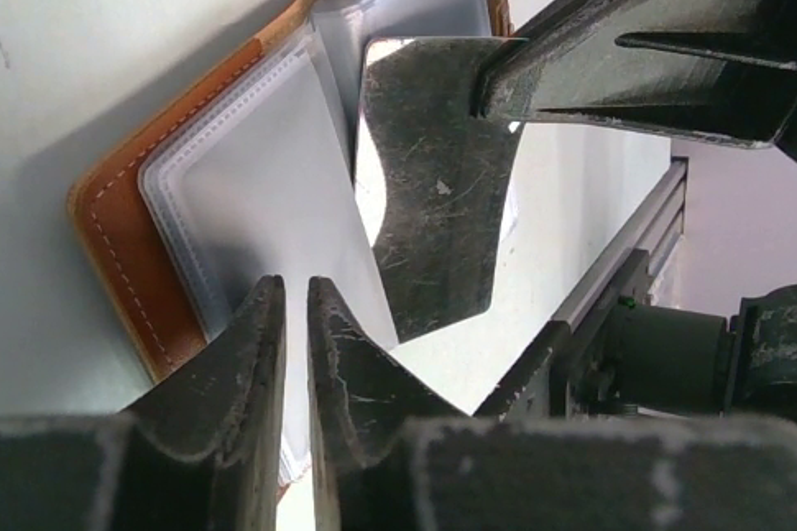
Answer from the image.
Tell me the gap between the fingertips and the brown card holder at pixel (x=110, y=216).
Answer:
Around 45 mm, I'd say.
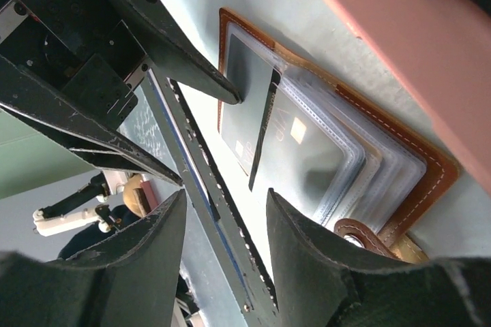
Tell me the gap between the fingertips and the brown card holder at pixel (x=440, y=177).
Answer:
Around 90 mm, I'd say.
